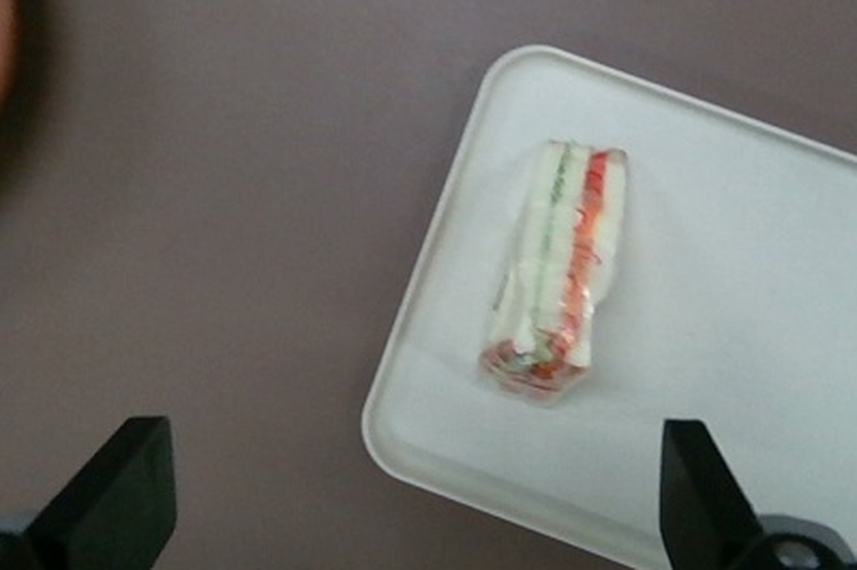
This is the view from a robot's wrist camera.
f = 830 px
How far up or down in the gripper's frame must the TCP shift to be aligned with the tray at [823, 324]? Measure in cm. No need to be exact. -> down: 9cm
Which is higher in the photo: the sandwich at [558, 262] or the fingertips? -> the sandwich at [558, 262]
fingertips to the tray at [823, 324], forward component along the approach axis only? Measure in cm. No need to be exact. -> 30cm
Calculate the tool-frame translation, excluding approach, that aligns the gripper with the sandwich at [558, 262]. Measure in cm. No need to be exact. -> right: 5cm / down: 4cm
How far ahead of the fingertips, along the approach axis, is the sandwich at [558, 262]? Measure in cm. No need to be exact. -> 26cm
